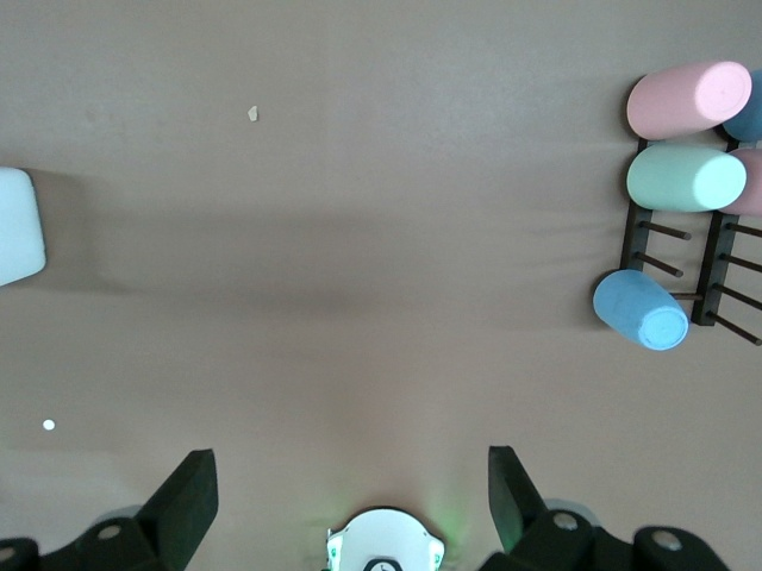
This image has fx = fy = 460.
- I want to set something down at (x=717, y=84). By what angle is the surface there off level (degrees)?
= 4
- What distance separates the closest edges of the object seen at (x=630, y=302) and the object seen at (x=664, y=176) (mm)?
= 77
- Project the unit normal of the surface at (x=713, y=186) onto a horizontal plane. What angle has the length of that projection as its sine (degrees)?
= 5
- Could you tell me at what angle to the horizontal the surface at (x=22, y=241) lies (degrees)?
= 87
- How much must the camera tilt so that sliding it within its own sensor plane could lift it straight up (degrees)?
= 73
